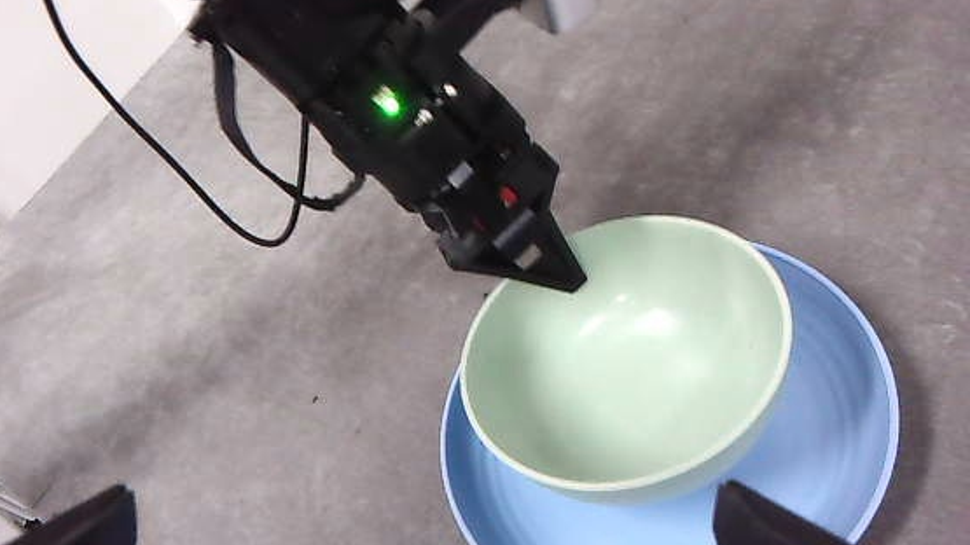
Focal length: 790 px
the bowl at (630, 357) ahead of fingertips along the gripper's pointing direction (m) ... 0.24
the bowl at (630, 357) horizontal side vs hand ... right
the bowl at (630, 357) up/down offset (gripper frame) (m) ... down by 0.08
